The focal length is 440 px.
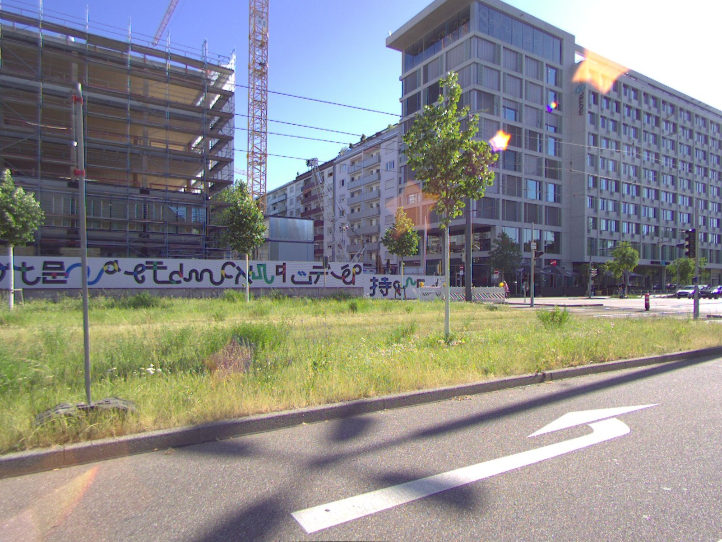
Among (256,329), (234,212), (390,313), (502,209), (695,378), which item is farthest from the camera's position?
(502,209)

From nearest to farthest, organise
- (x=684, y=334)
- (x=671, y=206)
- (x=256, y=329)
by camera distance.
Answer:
(x=256, y=329) → (x=684, y=334) → (x=671, y=206)

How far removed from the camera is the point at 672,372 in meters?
7.03

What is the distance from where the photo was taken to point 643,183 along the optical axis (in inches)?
2837

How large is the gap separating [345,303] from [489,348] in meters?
11.4

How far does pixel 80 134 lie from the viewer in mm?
3693

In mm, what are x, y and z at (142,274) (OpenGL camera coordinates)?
(-15460, -261, -30716)

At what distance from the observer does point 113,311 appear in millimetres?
15619

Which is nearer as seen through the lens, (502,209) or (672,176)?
(502,209)

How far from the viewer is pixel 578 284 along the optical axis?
2190 inches

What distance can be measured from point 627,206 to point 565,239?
535 inches

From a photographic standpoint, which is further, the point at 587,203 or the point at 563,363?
the point at 587,203

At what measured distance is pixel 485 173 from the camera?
917 cm

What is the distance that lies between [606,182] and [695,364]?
220 feet

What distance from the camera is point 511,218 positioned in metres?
57.7

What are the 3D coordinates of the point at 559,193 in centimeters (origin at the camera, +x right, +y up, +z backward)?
(2761, 1045, -6329)

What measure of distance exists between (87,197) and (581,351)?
129 feet

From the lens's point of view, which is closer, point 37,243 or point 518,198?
point 37,243

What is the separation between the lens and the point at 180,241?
131 ft

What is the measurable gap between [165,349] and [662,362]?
8.59 m

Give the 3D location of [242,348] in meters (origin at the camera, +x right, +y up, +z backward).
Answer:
(-2.12, -1.31, -7.80)

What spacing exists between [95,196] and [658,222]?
80043mm

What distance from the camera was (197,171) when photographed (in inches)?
1581
